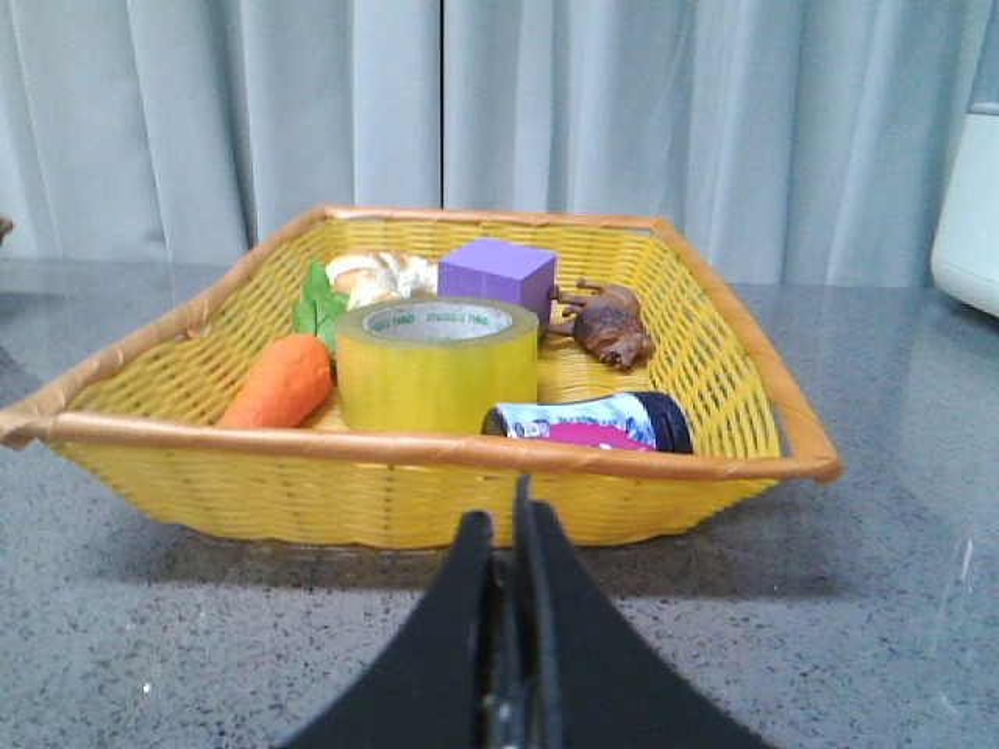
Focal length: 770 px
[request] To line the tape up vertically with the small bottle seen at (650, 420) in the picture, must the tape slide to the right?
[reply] yes
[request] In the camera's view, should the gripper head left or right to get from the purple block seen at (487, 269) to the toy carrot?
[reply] left
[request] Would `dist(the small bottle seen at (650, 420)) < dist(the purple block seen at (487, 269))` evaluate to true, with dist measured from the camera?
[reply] yes
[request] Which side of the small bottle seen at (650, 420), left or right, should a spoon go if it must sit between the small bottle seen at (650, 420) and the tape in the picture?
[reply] left
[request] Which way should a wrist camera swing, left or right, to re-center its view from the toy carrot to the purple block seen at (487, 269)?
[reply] right
